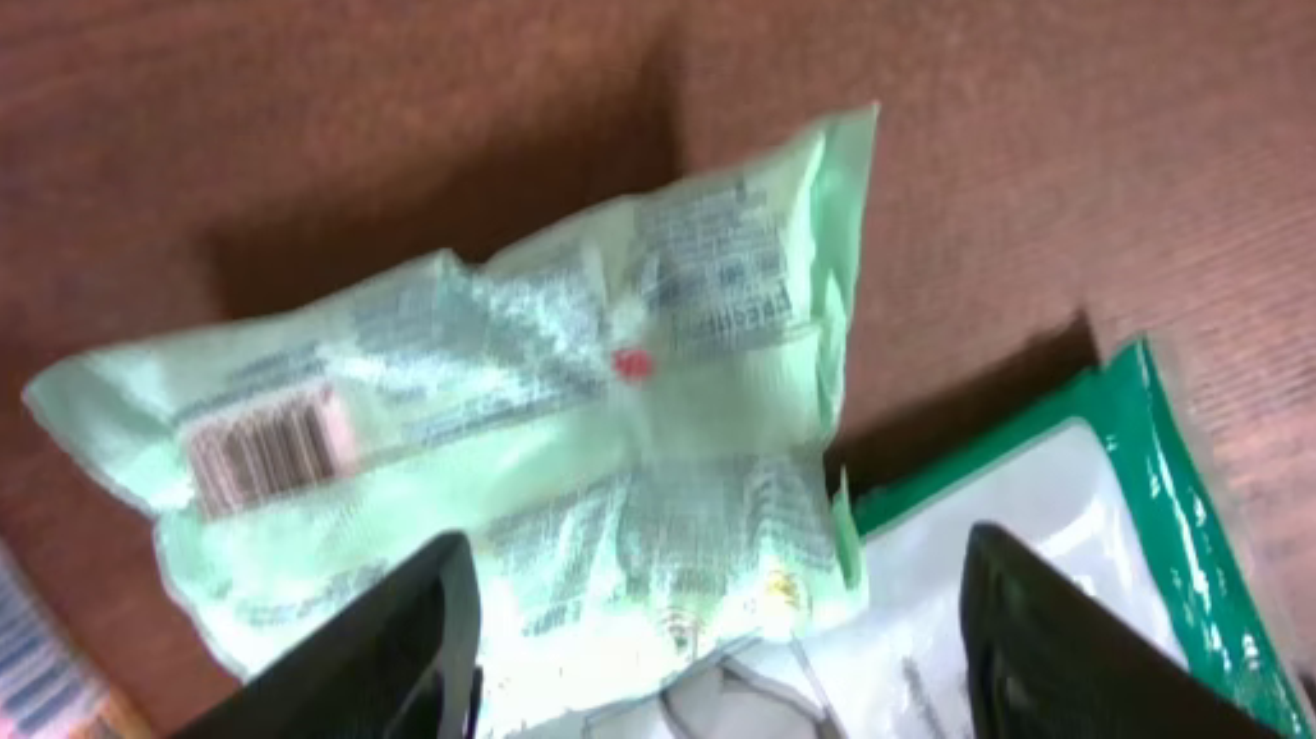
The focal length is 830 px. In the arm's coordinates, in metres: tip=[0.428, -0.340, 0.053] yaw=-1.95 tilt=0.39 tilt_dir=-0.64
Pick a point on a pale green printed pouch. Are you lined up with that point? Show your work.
Pale green printed pouch: at (560, 392)
Going straight down, the gripper lands at: (706, 516)
Gap right in the picture ≈ -0.020 m
Gap up in the picture ≈ 0.016 m
Picture right, in the arm's axes = (cos(yaw), sin(yaw)) = (cos(-1.95), sin(-1.95)) = (-0.370, -0.929)
Picture up, in the arm's axes = (-sin(yaw), cos(yaw)) = (0.929, -0.370)
Move = gap right × picture right + gap up × picture up = -0.020 × (-0.370, -0.929) + 0.016 × (0.929, -0.370) = (0.022, 0.013) m
New position = tip + move = (0.428, -0.340) + (0.022, 0.013) = (0.450, -0.327) m
Distance to move = √(0.022² + 0.013²) = 0.026 m
Lined up (within 0.02 m)? 0.026 ≥ 0.02, so no
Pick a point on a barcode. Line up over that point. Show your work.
Barcode: at (259, 453)
Going straight down, the gripper lands at: (706, 516)
Gap right in the picture ≈ -0.064 m
Gap up in the picture ≈ 0.006 m
Picture right, in the arm's axes = (cos(yaw), sin(yaw)) = (cos(-1.95), sin(-1.95)) = (-0.370, -0.929)
Picture up, in the arm's axes = (-sin(yaw), cos(yaw)) = (0.929, -0.370)
Move = gap right × picture right + gap up × picture up = -0.064 × (-0.370, -0.929) + 0.006 × (0.929, -0.370) = (0.029, 0.057) m
New position = tip + move = (0.428, -0.340) + (0.029, 0.057) = (0.457, -0.283) m
Distance to move = √(0.029² + 0.057²) = 0.064 m
Lined up to begin with (within 0.02 m)? 0.064 ≥ 0.02, so no
